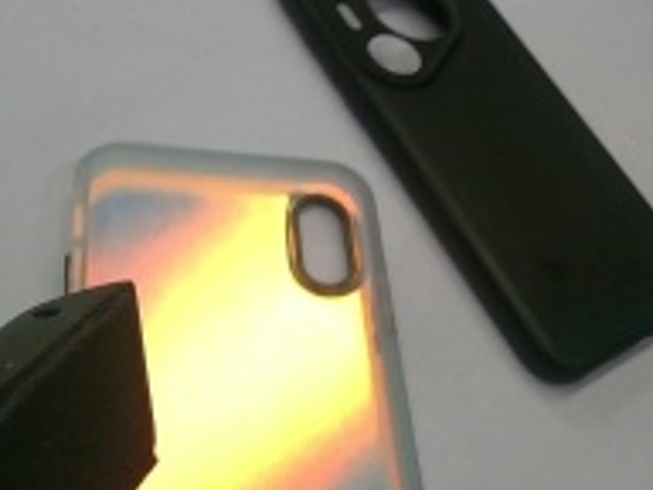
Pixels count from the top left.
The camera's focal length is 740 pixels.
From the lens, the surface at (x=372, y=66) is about 0.23 meters away.
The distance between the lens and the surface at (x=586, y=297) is 0.20 meters.
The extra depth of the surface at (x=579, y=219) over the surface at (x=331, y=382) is 0.04 meters.
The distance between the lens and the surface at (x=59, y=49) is 0.22 meters.
